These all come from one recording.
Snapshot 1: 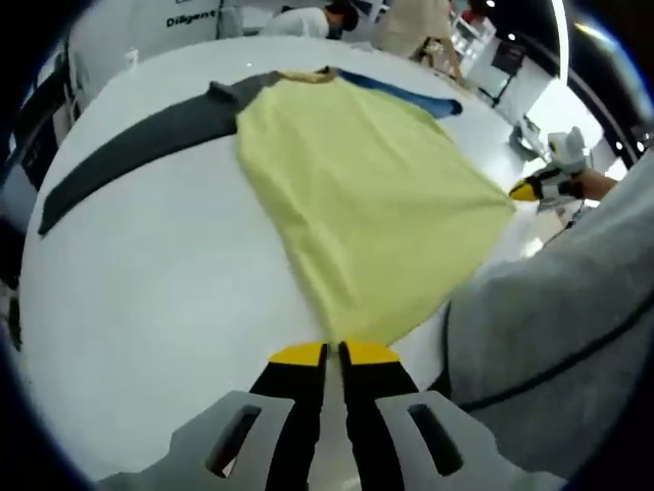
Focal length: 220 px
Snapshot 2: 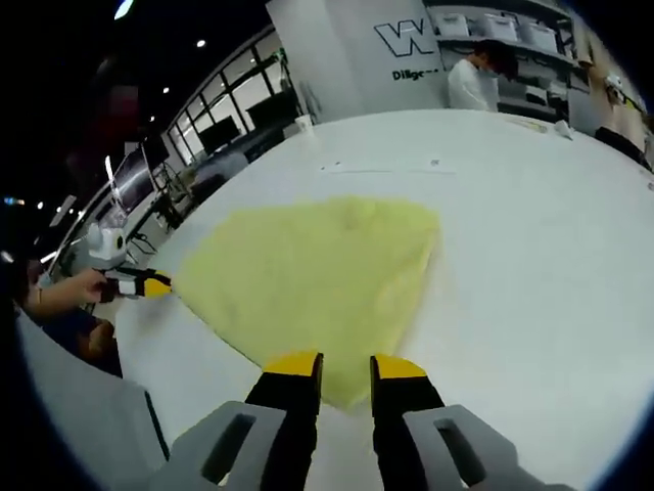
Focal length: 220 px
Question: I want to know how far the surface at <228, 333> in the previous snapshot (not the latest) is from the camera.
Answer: It's about 11.6 cm away.

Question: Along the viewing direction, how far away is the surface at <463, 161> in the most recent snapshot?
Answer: Approximately 31.6 cm.

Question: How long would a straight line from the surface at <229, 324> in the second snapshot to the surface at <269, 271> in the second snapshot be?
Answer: Looks like 8.3 cm.

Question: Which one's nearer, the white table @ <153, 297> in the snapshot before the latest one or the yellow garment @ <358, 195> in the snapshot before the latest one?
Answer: The white table sits closer.

